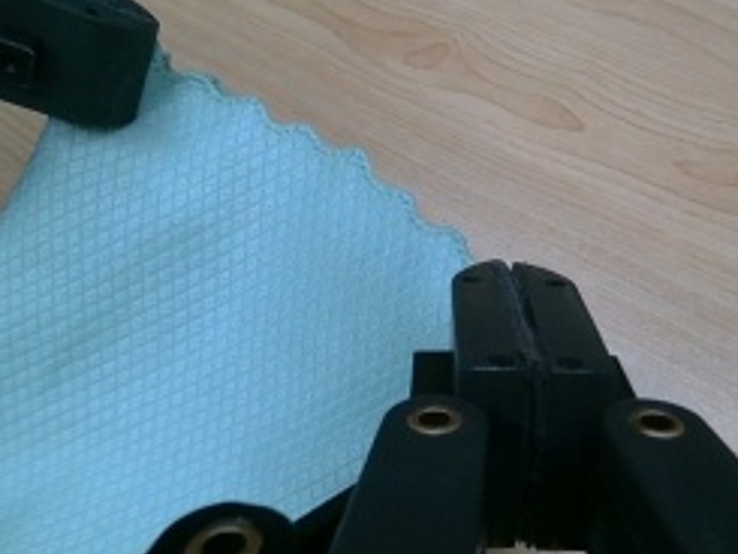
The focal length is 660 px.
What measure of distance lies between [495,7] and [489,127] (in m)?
0.057

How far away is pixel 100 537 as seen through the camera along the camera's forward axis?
0.130m

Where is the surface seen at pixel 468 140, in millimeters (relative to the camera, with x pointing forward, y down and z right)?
(190, -40, 29)

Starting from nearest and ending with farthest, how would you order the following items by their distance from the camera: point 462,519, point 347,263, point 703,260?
point 462,519 → point 347,263 → point 703,260

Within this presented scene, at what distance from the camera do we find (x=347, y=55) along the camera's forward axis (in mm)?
221

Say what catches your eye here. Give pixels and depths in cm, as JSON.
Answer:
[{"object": "cloth", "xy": [161, 332], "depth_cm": 12.8}]

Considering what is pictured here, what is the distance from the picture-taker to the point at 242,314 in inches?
4.98

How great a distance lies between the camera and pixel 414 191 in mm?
184

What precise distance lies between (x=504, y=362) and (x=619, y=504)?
0.066 feet

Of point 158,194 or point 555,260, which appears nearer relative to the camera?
point 158,194

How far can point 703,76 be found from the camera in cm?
18.6

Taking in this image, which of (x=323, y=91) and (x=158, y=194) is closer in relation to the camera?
(x=158, y=194)

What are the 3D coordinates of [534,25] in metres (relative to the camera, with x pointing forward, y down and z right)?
(0.213, -0.083, 0.055)

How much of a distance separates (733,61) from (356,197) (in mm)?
137

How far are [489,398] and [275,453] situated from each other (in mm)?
65

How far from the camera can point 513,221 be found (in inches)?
6.74

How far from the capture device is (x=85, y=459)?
13.5 cm

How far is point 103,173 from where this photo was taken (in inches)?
5.60
